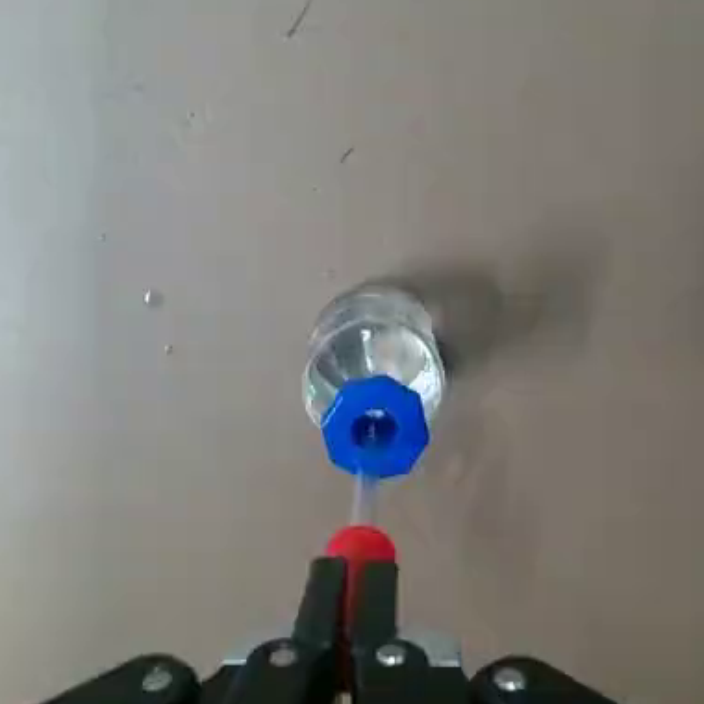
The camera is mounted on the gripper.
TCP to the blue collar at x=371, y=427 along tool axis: 3.7 inches
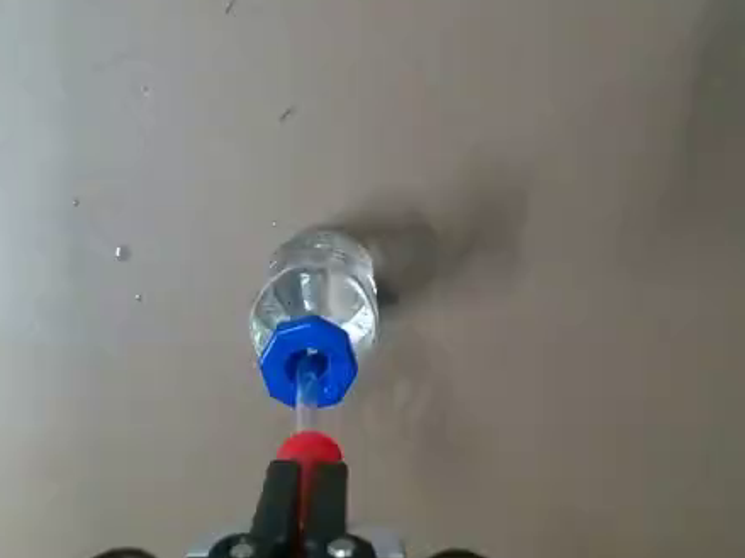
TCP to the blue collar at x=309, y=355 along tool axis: 3.7 inches
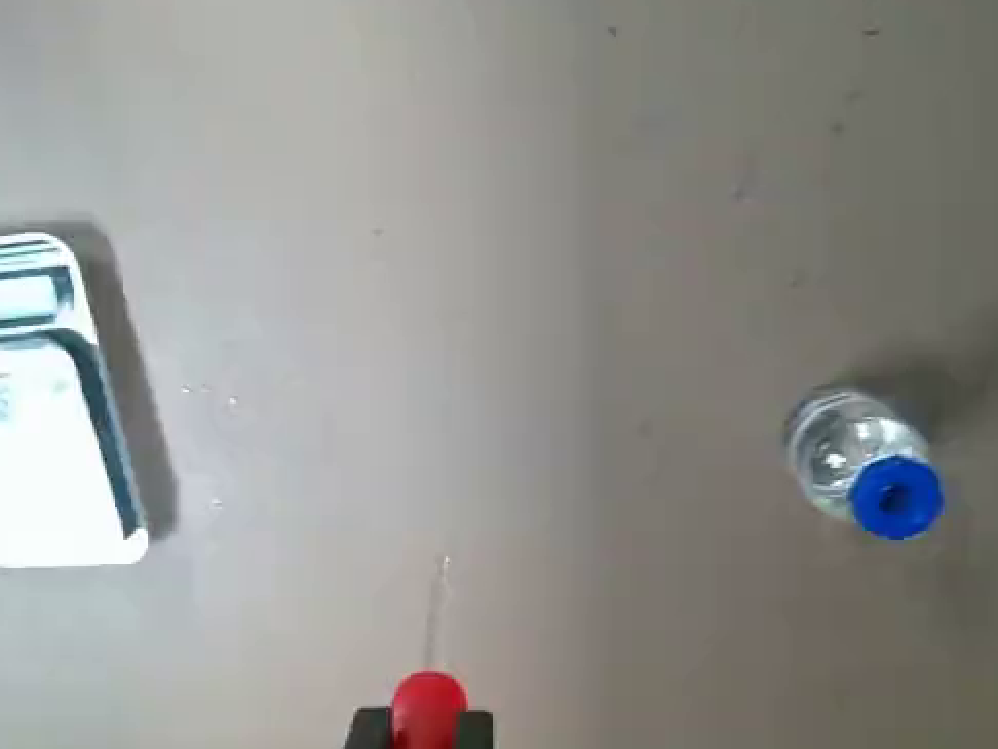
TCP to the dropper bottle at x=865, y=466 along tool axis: 7.7 inches
